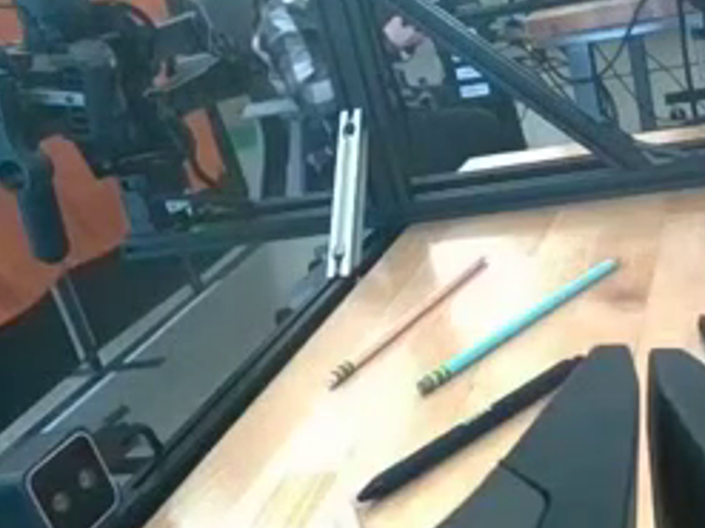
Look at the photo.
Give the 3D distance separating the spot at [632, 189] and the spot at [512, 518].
70.2 centimeters
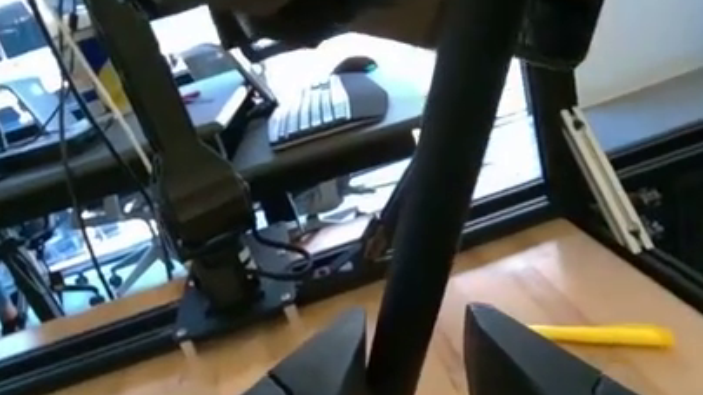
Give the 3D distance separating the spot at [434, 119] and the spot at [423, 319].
3.2 centimeters
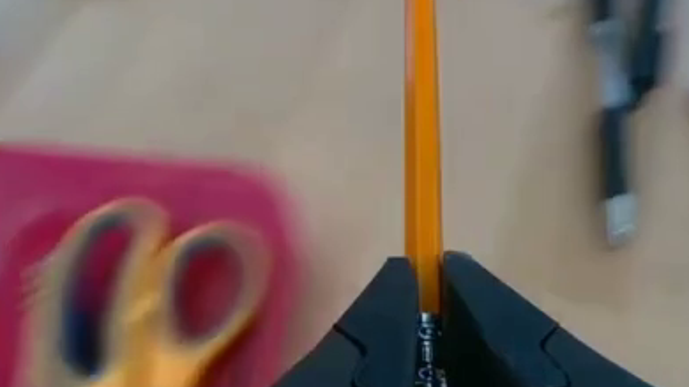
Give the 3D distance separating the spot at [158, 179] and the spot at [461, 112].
12.8 centimeters
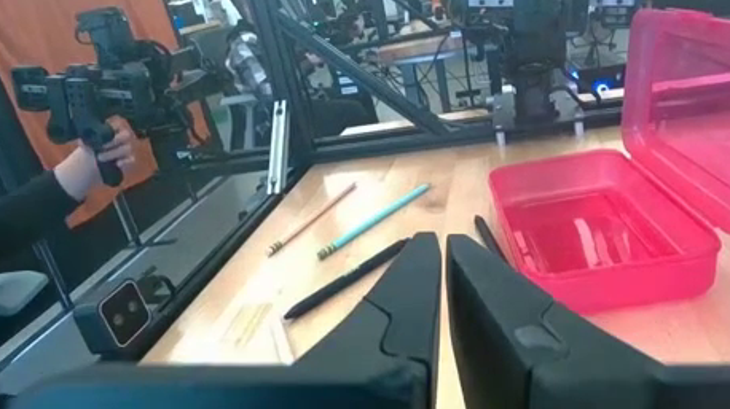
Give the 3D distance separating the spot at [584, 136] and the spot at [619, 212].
23.0 centimeters
